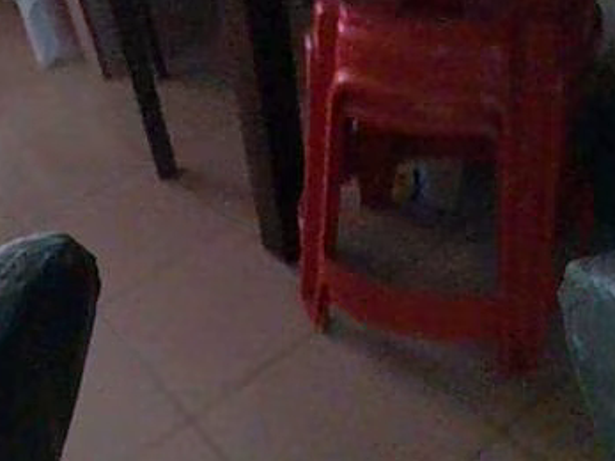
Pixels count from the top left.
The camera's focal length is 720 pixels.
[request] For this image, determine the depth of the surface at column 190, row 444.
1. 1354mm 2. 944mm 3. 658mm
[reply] 2
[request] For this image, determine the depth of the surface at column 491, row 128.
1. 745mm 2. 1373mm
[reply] 1
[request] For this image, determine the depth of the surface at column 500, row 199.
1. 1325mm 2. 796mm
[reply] 2
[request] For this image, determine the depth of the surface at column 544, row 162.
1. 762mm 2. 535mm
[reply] 1
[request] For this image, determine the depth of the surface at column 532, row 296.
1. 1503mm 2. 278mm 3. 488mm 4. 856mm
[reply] 4
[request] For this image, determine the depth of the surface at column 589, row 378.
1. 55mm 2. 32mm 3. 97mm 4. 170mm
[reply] 3
